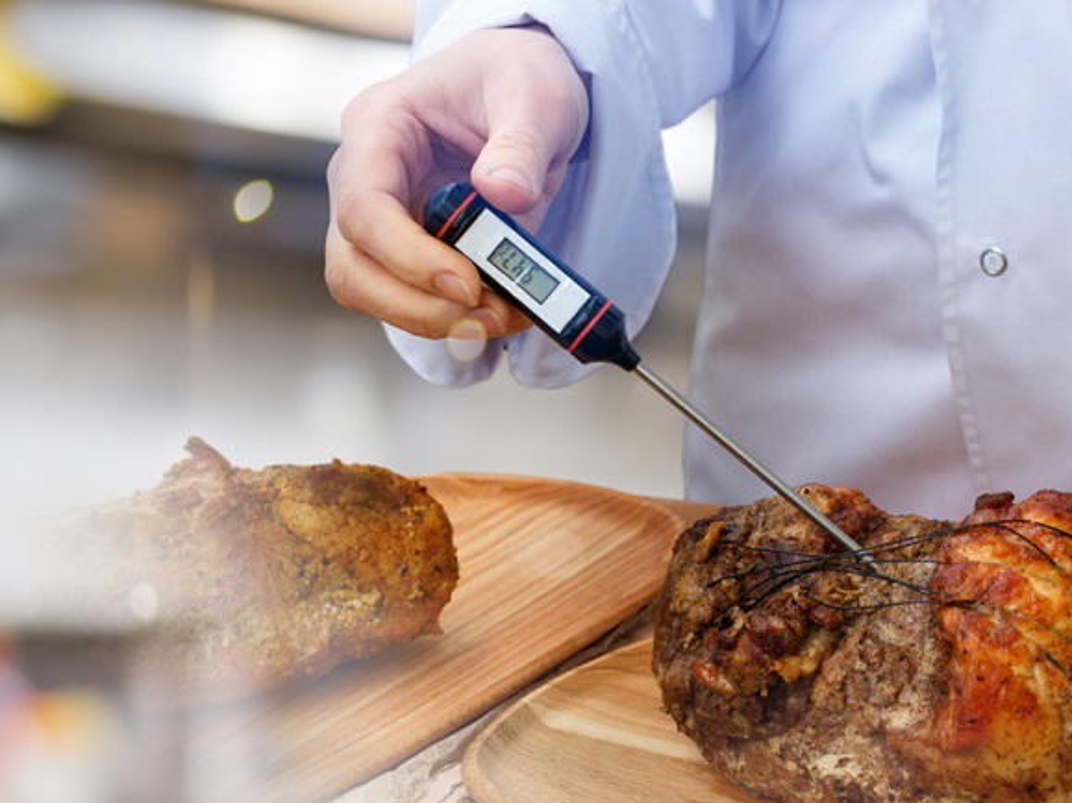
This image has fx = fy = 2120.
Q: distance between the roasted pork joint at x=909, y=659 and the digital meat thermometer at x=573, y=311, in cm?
17.1
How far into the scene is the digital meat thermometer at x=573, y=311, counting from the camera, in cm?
72.6
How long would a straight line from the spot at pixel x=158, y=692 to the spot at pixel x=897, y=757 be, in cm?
29.0
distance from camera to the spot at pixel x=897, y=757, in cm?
75.2
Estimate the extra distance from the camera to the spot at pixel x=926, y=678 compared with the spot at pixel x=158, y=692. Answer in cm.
20.4
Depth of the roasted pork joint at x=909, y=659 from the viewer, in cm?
75.5
